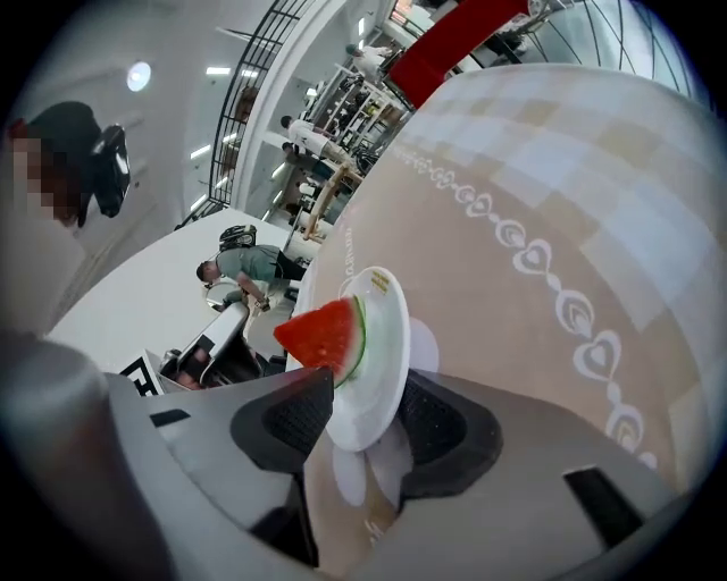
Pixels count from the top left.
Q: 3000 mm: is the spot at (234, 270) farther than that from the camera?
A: nope
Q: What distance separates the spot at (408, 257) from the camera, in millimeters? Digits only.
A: 140
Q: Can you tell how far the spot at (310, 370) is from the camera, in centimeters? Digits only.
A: 8.4
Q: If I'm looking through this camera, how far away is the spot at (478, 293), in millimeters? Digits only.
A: 82
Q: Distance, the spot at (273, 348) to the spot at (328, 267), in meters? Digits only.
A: 1.021
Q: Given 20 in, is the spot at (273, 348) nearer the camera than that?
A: nope
